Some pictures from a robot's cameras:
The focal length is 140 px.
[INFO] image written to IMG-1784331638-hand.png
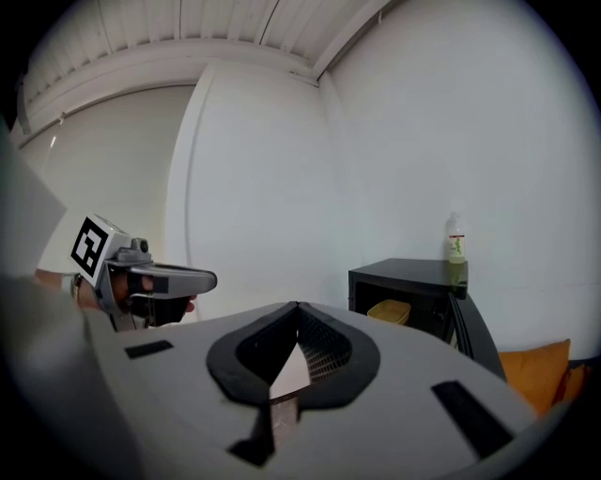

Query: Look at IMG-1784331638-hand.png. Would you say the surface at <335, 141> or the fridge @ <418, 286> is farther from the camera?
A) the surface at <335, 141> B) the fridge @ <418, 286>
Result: A
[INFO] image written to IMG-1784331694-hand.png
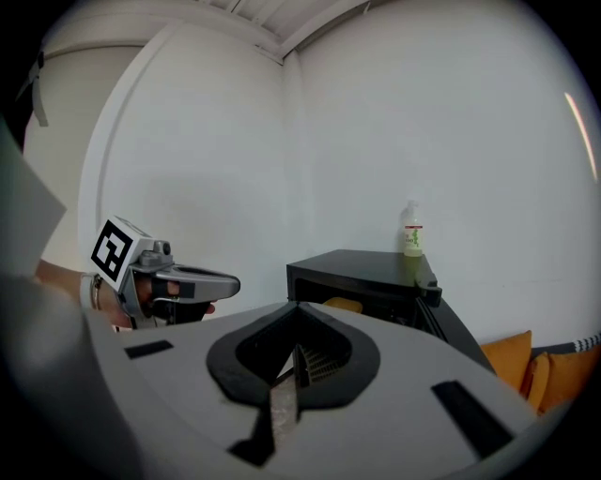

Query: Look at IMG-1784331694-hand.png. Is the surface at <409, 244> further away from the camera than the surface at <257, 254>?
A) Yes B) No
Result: B
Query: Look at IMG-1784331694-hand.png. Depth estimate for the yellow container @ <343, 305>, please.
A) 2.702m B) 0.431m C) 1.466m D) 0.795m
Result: B
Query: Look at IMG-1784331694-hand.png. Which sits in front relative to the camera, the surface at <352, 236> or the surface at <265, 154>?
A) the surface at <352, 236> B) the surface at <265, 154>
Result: A
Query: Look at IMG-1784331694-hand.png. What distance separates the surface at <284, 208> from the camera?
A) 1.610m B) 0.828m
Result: B
